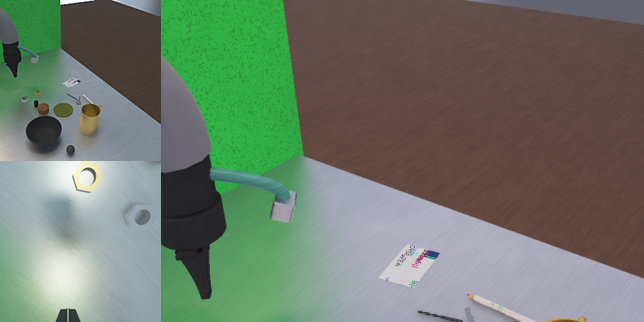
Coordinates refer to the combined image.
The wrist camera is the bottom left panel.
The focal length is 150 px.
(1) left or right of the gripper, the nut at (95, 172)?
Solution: Right.
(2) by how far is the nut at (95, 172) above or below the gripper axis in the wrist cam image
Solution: 4.7 inches up.
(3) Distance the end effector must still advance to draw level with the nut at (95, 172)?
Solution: Approx. 2.0 inches.
